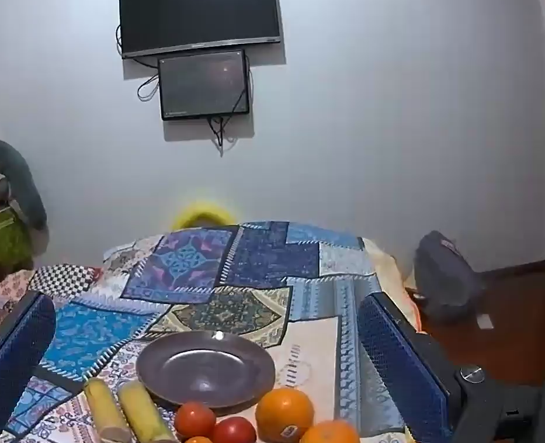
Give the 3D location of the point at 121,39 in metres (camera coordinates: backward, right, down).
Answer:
(-1.398, -0.669, -0.839)

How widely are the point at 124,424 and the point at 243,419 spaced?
0.13 metres

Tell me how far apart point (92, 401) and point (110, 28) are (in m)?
1.68

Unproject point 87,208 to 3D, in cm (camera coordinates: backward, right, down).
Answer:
(-166.3, -93.2, -5.9)

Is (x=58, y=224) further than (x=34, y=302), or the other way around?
(x=58, y=224)

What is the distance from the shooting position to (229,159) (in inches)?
64.53

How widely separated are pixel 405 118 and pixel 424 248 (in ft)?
2.09

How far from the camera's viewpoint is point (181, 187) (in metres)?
1.67

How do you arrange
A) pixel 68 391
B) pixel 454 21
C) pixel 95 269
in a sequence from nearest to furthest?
pixel 68 391, pixel 95 269, pixel 454 21

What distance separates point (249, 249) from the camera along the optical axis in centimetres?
86.1

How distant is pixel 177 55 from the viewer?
4.721 ft

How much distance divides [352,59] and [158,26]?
90.7cm

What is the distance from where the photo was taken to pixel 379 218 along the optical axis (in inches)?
68.87

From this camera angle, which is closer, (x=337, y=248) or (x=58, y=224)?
(x=337, y=248)

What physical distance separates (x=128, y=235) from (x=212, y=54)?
0.97 meters

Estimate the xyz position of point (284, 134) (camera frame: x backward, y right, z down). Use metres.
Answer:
(-1.618, 0.059, -0.393)

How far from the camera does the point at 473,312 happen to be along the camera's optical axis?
150.6cm

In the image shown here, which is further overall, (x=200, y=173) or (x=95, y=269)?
(x=200, y=173)

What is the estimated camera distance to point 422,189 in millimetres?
1719

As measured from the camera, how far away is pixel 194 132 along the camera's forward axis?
1.60 m

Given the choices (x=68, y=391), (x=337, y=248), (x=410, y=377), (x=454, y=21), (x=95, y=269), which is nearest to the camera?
(x=410, y=377)

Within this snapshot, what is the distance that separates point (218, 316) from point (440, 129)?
59.25 inches

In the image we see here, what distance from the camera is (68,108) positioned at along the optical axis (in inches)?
60.29
